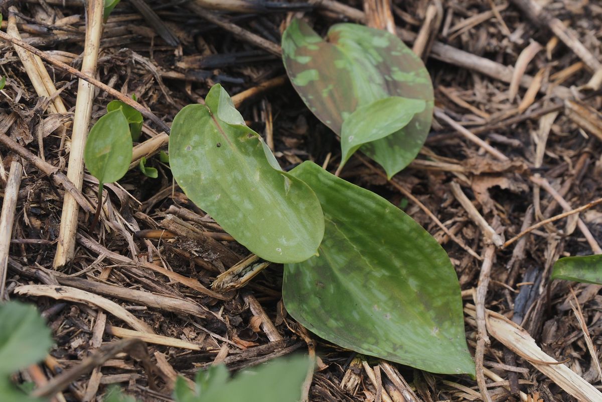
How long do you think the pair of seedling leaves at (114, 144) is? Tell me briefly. Estimated 3.1 centimeters.
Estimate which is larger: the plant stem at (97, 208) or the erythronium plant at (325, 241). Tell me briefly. That would be the erythronium plant.
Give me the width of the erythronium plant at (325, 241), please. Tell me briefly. 7.9 centimeters wide.
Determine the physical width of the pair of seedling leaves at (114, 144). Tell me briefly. 2.2 centimeters, roughly.
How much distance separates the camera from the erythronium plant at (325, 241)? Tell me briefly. The camera is 24.3 centimeters from the erythronium plant at (325, 241).
